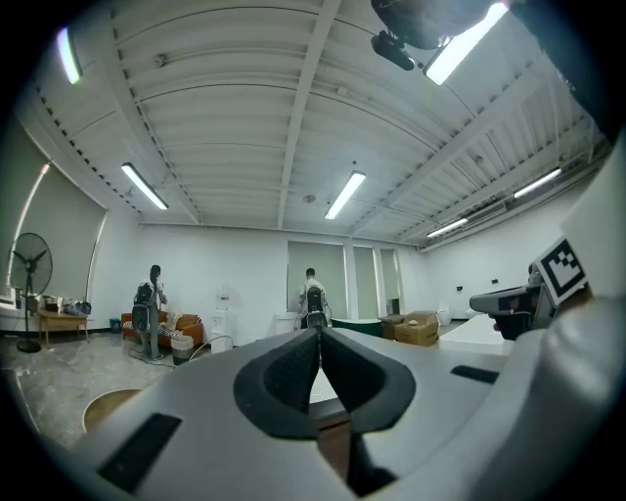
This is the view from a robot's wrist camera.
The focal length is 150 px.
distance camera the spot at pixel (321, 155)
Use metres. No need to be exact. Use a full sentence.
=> Looking through the camera, the spot at pixel (321, 155) is about 1.7 meters away.
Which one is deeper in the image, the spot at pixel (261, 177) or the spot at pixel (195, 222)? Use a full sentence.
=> Of the spot at pixel (195, 222) and the spot at pixel (261, 177), the one farther from the camera is the spot at pixel (195, 222).
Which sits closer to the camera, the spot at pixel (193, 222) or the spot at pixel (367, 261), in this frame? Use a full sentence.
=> In the comparison between the spot at pixel (193, 222) and the spot at pixel (367, 261), the closer to the camera is the spot at pixel (193, 222).
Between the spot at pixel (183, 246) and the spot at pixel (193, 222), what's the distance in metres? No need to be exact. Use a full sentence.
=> Taking depth into account, the spot at pixel (183, 246) and the spot at pixel (193, 222) are 0.6 meters apart.
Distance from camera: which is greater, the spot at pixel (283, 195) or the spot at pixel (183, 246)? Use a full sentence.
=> Between the spot at pixel (283, 195) and the spot at pixel (183, 246), the object deeper in the scene is the spot at pixel (183, 246).
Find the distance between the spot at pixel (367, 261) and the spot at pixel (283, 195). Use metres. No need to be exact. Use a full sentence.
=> The vector from the spot at pixel (367, 261) to the spot at pixel (283, 195) has a length of 3.0 meters.
